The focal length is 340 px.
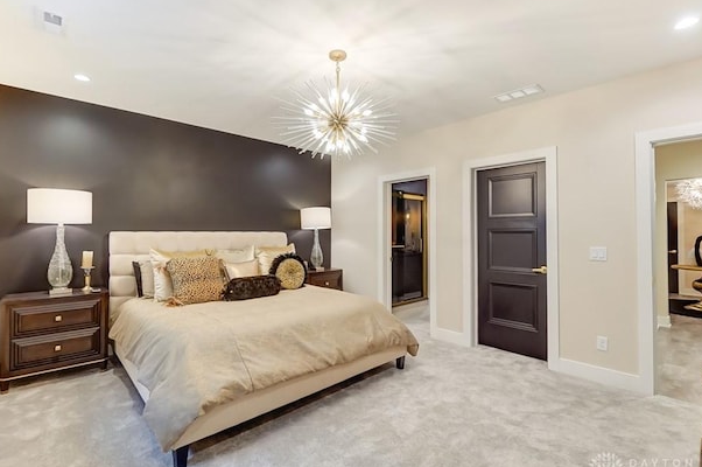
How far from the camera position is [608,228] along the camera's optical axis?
3.01 m

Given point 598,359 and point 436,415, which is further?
point 598,359

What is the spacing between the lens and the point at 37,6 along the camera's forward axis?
6.50ft

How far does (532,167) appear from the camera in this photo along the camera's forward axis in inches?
140

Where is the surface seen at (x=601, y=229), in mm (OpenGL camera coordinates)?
(2219, 36, -3047)

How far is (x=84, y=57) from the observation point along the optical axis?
2.53m

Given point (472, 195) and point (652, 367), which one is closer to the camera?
point (652, 367)

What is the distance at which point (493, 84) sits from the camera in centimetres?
305

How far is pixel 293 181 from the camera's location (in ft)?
16.8

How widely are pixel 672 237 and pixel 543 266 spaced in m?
4.01

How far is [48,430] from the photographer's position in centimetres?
214

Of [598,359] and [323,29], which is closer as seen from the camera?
[323,29]

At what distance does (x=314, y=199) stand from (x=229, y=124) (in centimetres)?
175

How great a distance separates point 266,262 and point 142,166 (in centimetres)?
174

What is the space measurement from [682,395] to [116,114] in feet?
19.0

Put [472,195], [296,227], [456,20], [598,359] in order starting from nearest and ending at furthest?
[456,20] < [598,359] < [472,195] < [296,227]

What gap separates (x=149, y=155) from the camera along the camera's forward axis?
379 cm

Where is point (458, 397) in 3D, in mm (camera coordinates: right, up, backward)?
(841, -1282, -2655)

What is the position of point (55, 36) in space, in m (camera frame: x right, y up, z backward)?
(-2.00, 1.33, -2.26)

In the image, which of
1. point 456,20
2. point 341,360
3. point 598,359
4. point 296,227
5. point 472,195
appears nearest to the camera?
point 456,20

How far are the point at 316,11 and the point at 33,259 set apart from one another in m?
3.32

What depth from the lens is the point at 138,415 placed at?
2.35m

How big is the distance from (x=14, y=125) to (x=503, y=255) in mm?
4979
